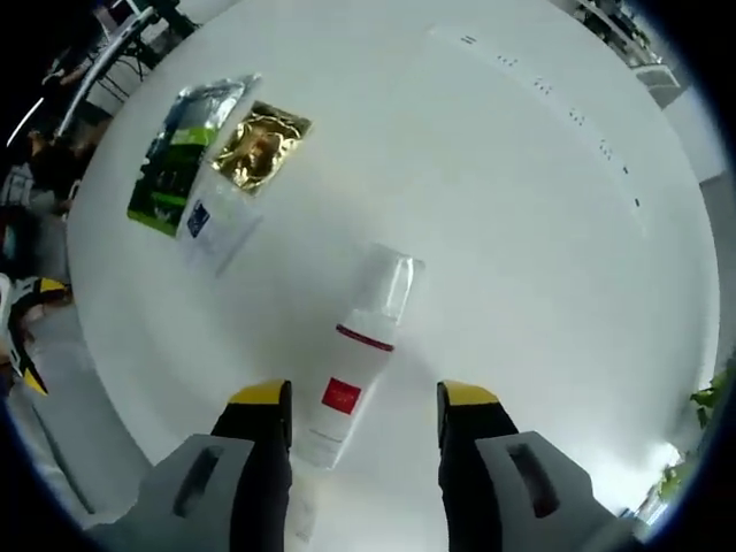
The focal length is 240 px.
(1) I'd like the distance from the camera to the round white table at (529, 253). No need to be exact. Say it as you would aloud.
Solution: twelve centimetres
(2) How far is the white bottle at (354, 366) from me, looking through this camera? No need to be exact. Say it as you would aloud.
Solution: ten centimetres
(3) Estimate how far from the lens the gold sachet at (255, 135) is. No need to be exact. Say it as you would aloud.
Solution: fourteen centimetres
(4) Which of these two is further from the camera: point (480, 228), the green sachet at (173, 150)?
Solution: the green sachet at (173, 150)
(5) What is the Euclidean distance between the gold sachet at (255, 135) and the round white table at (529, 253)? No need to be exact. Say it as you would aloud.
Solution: twenty centimetres
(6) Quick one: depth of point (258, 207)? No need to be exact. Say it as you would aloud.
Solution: fourteen centimetres
